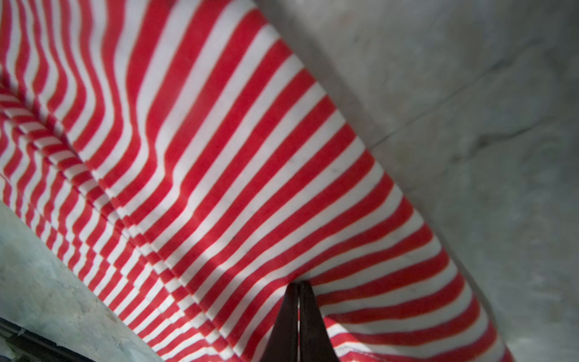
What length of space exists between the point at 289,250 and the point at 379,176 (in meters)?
0.045

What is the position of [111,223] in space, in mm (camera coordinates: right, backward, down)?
(-109, -119, 25)

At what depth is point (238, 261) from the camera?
0.316 ft

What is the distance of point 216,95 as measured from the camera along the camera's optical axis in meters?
0.064

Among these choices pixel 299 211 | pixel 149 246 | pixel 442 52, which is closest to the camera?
pixel 442 52

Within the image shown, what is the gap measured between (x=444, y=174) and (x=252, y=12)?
70mm

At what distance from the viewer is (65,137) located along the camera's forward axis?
9.9 centimetres

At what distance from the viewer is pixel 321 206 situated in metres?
0.073

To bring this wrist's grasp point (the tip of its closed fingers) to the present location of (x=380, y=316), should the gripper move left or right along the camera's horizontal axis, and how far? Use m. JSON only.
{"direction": "right", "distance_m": 0.034}

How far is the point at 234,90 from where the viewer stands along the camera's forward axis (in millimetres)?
63

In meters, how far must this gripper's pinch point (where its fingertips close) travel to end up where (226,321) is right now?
0.053

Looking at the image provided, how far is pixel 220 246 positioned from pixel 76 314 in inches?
8.67

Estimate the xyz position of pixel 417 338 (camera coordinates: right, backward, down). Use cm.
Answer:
(4.6, -7.8, 5.8)

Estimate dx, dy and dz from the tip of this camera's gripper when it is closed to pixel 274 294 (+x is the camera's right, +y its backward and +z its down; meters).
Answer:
(-0.010, 0.000, 0.000)

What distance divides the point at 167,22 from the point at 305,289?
0.099 m

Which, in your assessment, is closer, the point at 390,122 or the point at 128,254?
the point at 390,122

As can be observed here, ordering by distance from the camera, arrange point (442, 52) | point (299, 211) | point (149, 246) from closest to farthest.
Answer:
point (442, 52), point (299, 211), point (149, 246)

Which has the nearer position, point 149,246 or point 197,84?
point 197,84

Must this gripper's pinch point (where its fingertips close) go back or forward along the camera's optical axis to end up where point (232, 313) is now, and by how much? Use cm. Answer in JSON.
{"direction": "forward", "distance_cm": 1.9}

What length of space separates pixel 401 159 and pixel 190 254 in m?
0.106

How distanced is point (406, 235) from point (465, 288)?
0.088ft

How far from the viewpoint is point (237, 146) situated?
2.84 inches

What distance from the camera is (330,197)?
0.233 ft

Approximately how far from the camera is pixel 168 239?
0.344 feet

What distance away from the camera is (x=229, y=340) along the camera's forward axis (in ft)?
0.398

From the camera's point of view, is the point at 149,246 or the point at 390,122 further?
the point at 149,246

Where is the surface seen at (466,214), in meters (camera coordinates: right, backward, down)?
(0.053, -0.064, 0.011)
